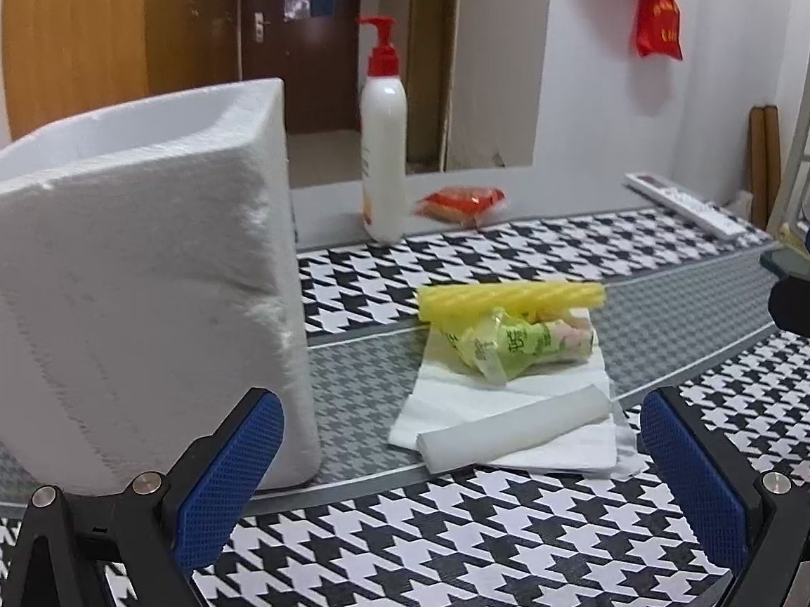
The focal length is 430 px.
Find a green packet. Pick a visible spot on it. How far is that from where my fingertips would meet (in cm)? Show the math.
Where the fingertips would meet: at (459, 376), depth: about 13.1 cm
Green packet: at (501, 344), depth: about 23.6 cm
Forward = object depth - fingertip depth = 23.6 - 13.1 = 10.5 cm
Right of the fingertips: about 2.3 cm
Down from the fingertips: about 1.0 cm
Distance = sqrt(forward^2 + right^2 + down^2) = sqrt(10.5^2 + 2.3^2 + 1.0^2) = 10.8 cm
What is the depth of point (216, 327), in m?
0.12
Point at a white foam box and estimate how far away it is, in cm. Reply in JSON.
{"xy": [107, 284], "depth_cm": 10.2}
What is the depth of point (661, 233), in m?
0.45
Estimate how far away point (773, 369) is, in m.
0.26
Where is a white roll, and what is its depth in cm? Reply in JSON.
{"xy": [518, 430], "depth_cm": 20.6}
